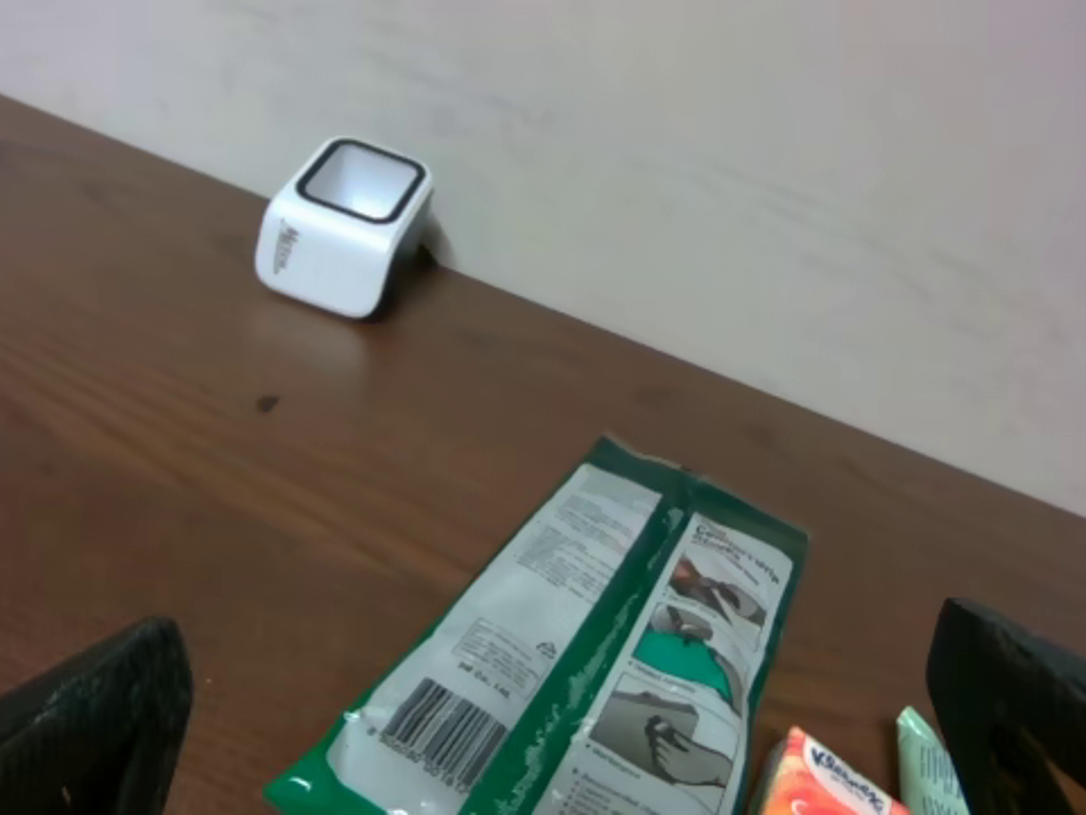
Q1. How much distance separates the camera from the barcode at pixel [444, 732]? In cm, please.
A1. 25.3 centimeters

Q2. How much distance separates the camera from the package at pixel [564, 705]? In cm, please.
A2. 27.7 centimeters

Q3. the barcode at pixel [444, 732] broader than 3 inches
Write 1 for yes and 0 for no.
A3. 0

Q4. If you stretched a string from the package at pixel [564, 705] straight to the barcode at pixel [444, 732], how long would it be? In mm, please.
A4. 48 millimeters

